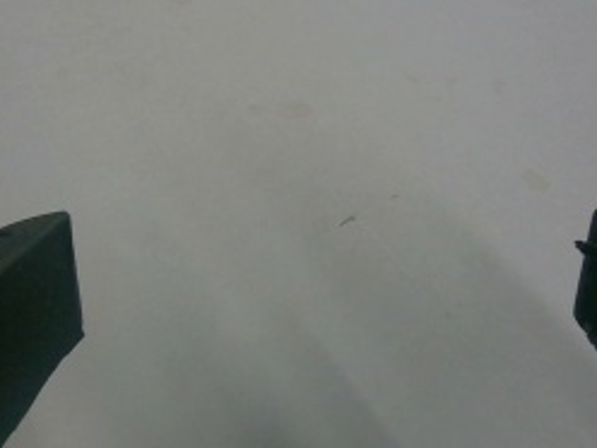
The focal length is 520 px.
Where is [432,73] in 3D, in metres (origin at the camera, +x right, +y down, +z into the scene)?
(0.057, -0.064, 0.221)

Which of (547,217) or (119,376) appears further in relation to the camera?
(547,217)

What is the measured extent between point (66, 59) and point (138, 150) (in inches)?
2.41

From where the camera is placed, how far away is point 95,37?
0.730 feet

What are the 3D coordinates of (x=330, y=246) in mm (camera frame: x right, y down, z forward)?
(11, 8, 178)

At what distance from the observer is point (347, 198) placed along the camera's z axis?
188mm

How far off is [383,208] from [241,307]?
61 mm

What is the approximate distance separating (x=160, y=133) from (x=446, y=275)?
11.6cm

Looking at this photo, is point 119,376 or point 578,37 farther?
point 578,37

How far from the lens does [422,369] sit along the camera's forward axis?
15.9 centimetres

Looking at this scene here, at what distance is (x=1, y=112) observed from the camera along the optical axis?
0.653 feet

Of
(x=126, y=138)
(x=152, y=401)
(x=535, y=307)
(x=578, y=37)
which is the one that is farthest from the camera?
(x=578, y=37)

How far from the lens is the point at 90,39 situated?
22.1cm

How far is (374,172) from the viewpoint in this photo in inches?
7.64

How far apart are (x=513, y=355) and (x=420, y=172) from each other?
7.0 centimetres

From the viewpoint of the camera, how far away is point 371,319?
16.6 centimetres

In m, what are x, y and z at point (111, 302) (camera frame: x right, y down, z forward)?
(-0.059, 0.025, 0.164)

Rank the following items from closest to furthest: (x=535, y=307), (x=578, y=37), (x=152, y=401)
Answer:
1. (x=152, y=401)
2. (x=535, y=307)
3. (x=578, y=37)

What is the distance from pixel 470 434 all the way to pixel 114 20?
0.215 metres

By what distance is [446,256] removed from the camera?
178 mm

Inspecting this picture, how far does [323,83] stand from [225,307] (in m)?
0.104

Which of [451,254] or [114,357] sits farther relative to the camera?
[451,254]

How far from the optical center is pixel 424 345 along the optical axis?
0.163 m
